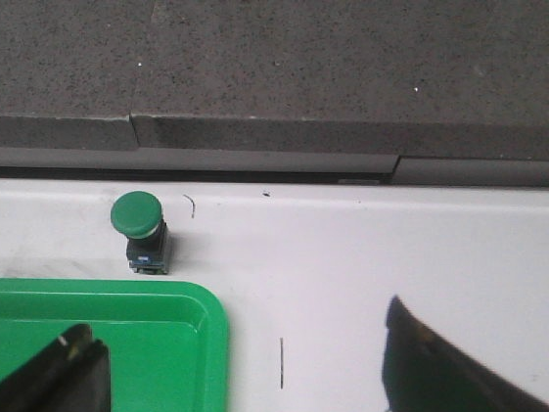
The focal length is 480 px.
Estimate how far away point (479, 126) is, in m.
0.37
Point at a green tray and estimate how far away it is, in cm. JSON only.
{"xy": [162, 330], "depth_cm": 38.1}
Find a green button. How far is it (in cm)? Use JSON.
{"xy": [136, 210], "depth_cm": 35.3}
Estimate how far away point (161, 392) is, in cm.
35.6
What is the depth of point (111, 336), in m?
0.38
